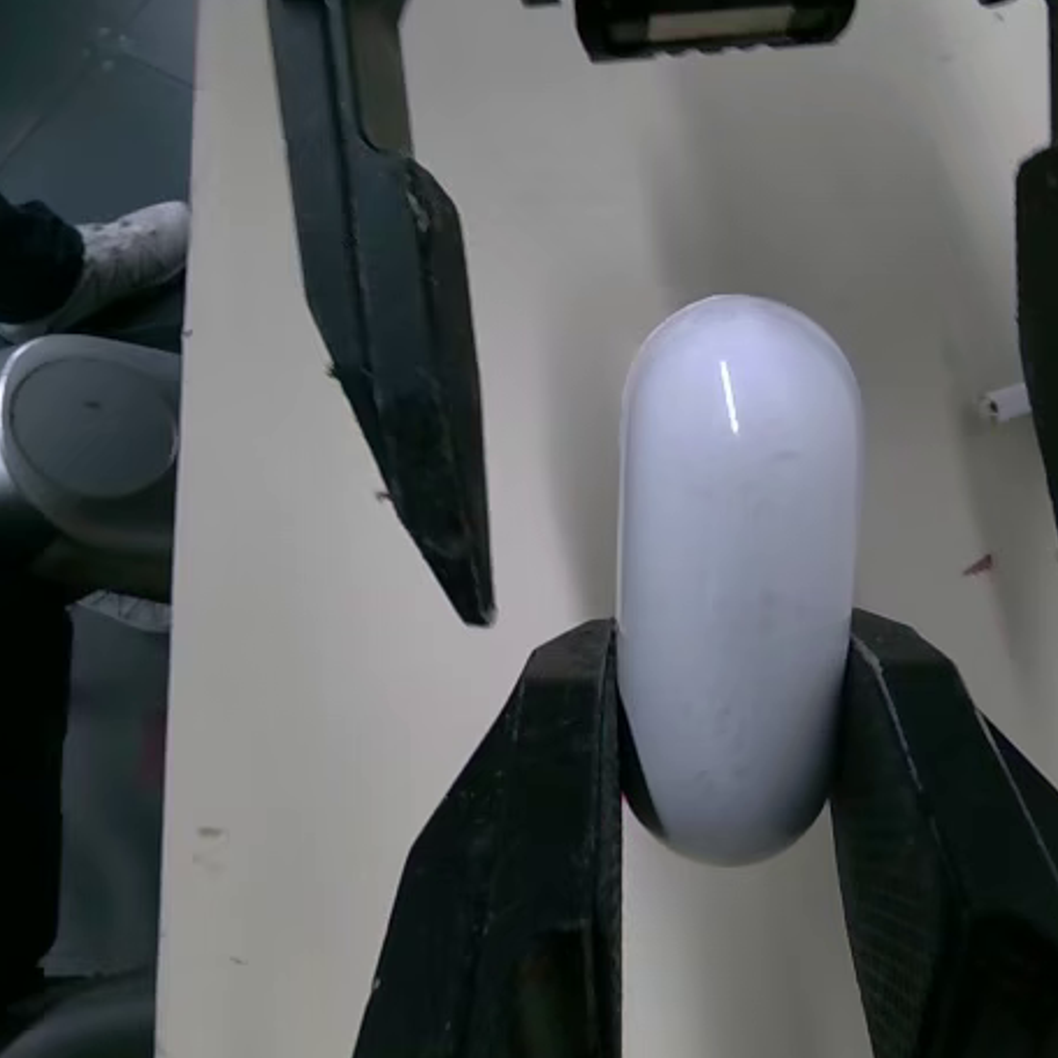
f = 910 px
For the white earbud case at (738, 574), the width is 2.0 cm.
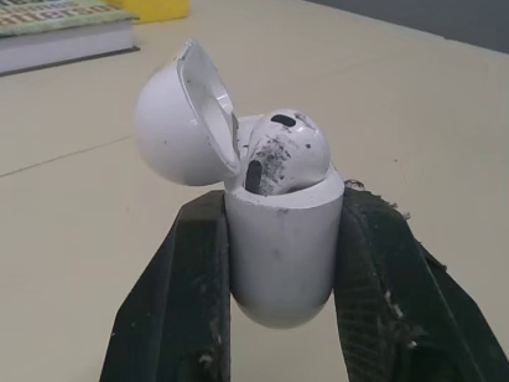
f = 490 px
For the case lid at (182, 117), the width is 1.6 cm.
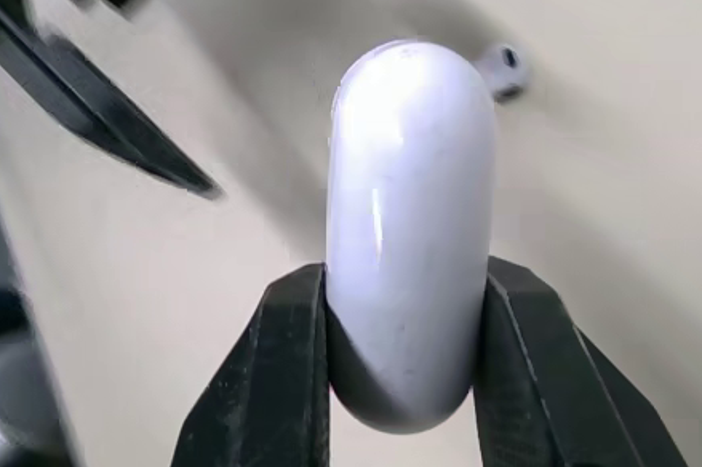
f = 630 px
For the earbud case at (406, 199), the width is 2.0 cm.
